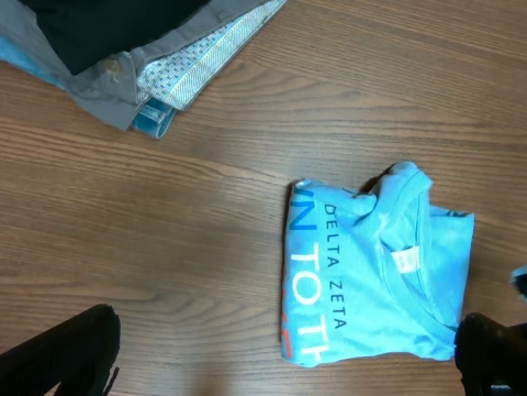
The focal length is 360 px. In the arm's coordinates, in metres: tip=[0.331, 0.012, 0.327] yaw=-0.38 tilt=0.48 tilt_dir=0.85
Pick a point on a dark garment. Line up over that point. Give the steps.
Dark garment: at (92, 29)
Where the gripper would land: (240, 224)
Gap right in the picture ~ -0.124 m
Gap up in the picture ~ 0.166 m
Picture right, in the arm's axes = (cos(yaw), sin(yaw)) = (cos(-0.38), sin(-0.38)) = (0.929, -0.371)
Picture up, in the arm's axes = (-sin(yaw), cos(yaw)) = (0.371, 0.929)
Move = gap right * picture right + gap up * picture up = -0.124 * (0.929, -0.371) + 0.166 * (0.371, 0.929) = (-0.054, 0.200) m
New position = tip + move = (0.331, 0.012) + (-0.054, 0.200) = (0.277, 0.212) m
Length of the move = sqrt((-0.054)**2 + 0.200**2) = 0.207 m
Already lined up (within 0.02 m)? 0.207 >= 0.02, so no
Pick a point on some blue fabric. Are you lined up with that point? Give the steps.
Blue fabric: at (378, 246)
Where the gripper would land: (240, 224)
Gap right in the picture ~ 0.157 m
Gap up in the picture ~ -0.023 m
Picture right, in the arm's axes = (cos(yaw), sin(yaw)) = (cos(-0.38), sin(-0.38)) = (0.929, -0.371)
Picture up, in the arm's axes = (-sin(yaw), cos(yaw)) = (0.371, 0.929)
Move = gap right * picture right + gap up * picture up = 0.157 * (0.929, -0.371) + (-0.023) * (0.371, 0.929) = (0.137, -0.080) m
New position = tip + move = (0.331, 0.012) + (0.137, -0.080) = (0.468, -0.068) m
Length of the move = sqrt(0.137**2 + (-0.080)**2) = 0.159 m
Lined up (within 0.02 m)? 0.159 >= 0.02, so no
